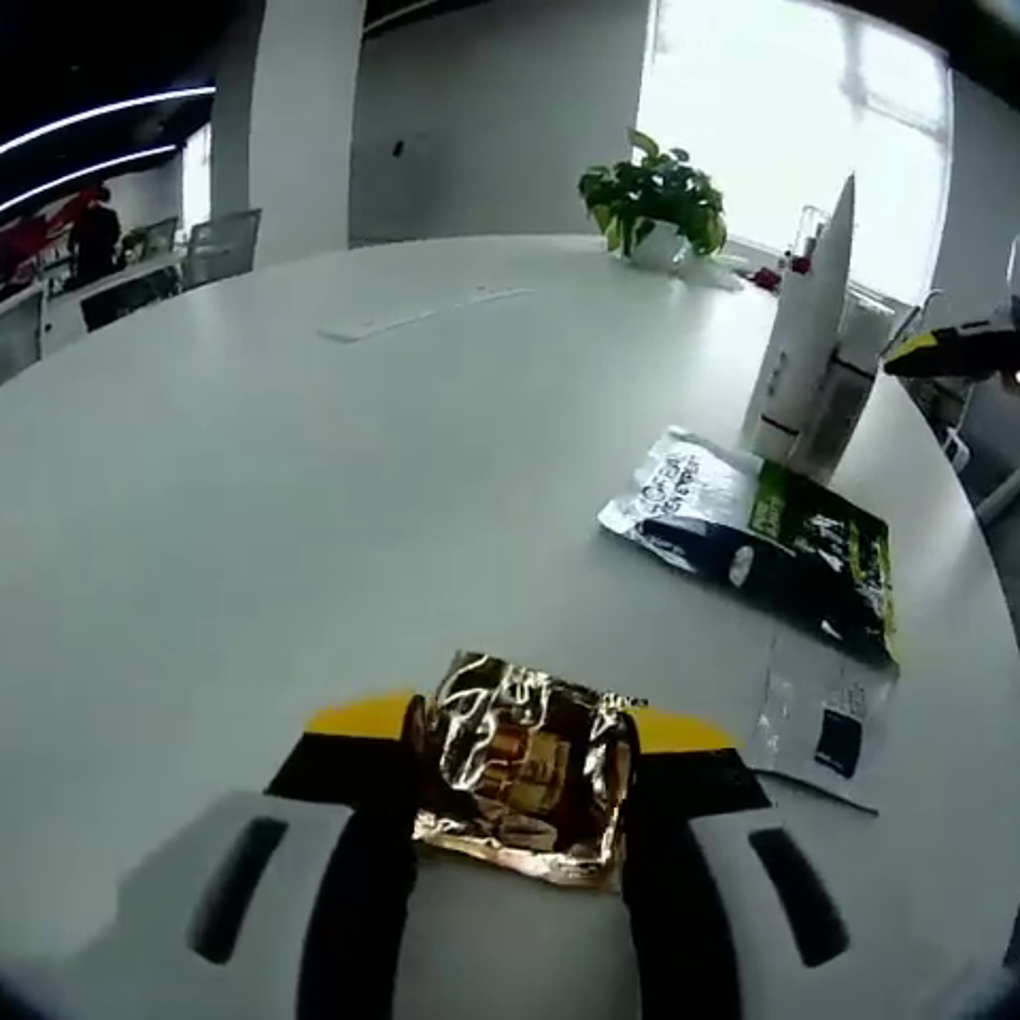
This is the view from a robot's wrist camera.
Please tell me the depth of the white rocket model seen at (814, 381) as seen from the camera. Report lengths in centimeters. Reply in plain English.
The white rocket model seen at (814, 381) appears at a camera distance of 19.7 cm.

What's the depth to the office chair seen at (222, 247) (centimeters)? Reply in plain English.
Seen from the camera, the office chair seen at (222, 247) lies at a depth of 139.3 cm.

